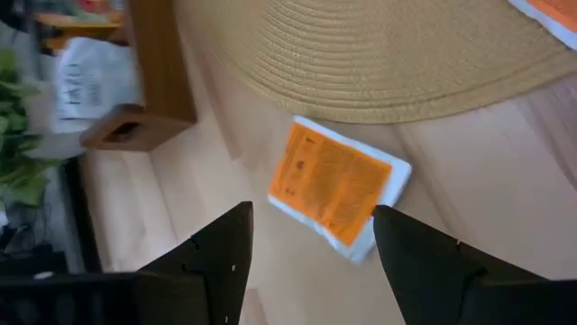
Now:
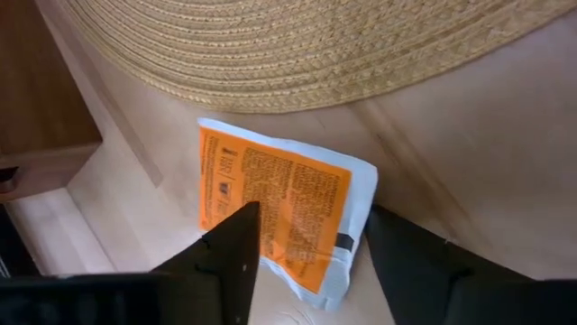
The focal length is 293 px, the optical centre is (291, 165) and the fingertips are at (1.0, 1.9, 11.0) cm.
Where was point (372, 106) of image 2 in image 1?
[404, 128]
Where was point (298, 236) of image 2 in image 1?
[346, 205]
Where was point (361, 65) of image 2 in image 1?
[402, 103]
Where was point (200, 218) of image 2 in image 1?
[272, 184]
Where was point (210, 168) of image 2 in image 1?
[293, 150]
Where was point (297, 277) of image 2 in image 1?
[336, 235]
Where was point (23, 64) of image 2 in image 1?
[163, 58]
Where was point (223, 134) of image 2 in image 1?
[309, 128]
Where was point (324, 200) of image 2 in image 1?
[370, 183]
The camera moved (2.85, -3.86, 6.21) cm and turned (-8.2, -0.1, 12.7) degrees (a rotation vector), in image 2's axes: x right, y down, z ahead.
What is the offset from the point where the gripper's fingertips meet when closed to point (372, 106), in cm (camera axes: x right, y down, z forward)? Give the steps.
Match in image 1: (404, 128)
Lens distortion: small
Corrected for the turn = (404, 128) rotated by (8.2, 0.1, -12.7) degrees = (393, 59)
Shift in y = 59 - 106 = -47 px
Pixels from centre = 59 - 165 = -106 px
Depth = (focal length · move down - pixels from centre · move ahead) / shift = (293 · (-3.86) - (-106) · 6.21) / (-47) = (-1130.98 - (-658.26)) / (-47) = -472.72 / (-47) = 10.1 cm
Right of the camera = (x - centre x) · depth / focal length = (372 - 291) · 10.1 / 293 = 2.8 cm
Down from the camera = (y - centre y) · depth / focal length = (106 - 165) · 10.1 / 293 = -2.0 cm
From the fingertips = (right, down, depth) - fingertips = (2.8, -2.0, 10.1) - (1.0, 1.9, 11.0) = (1.8, -3.9, -0.9) cm
Between the fingers? no
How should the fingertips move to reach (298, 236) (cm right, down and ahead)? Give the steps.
Match in image 1: (346, 205)
Lens distortion: small
Corrected for the turn = (346, 205) rotated by (8.2, 0.1, -12.7) degrees = (349, 150)
Shift in y = 150 - 236 = -86 px
Pixels from centre = 150 - 165 = -15 px
Depth = (focal length · move down - pixels from centre · move ahead) / shift = (293 · (-3.86) - (-15) · 6.21) / (-86) = (-1130.98 - (-93.15)) / (-86) = -1037.83 / (-86) = 12.1 cm
Right of the camera = (x - centre x) · depth / focal length = (298 - 291) · 12.1 / 293 = 0.3 cm
Down from the camera = (y - centre y) · depth / focal length = (236 - 165) · 12.1 / 293 = 2.9 cm
From the fingertips = (right, down, depth) - fingertips = (0.3, 2.9, 12.1) - (1.0, 1.9, 11.0) = (-0.7, 1.0, 1.1) cm
Between the fingers? maybe
